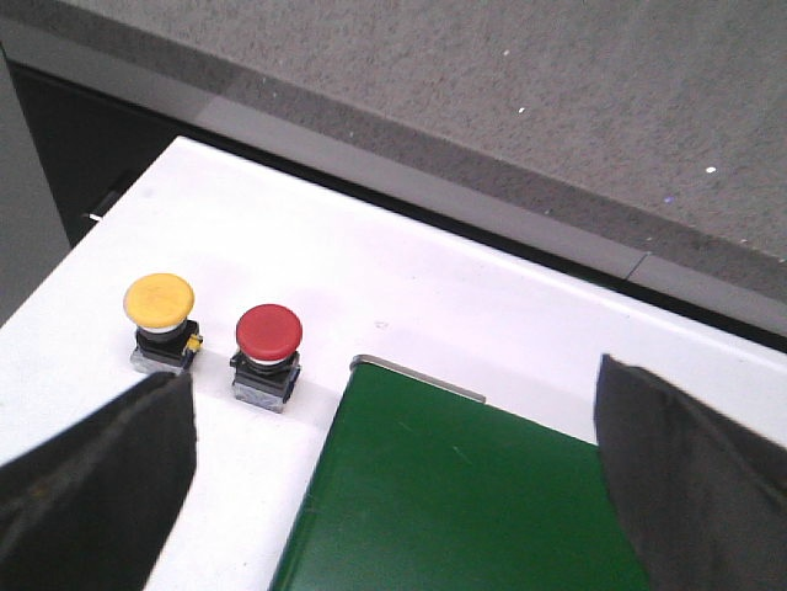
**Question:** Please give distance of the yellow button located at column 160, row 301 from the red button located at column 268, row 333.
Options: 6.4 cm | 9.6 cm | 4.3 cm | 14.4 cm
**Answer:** 6.4 cm

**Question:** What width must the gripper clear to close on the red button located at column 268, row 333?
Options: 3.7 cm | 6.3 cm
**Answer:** 3.7 cm

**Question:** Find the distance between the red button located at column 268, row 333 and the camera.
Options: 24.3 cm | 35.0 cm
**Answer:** 35.0 cm

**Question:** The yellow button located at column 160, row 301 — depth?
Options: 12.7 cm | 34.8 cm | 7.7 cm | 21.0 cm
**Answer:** 34.8 cm

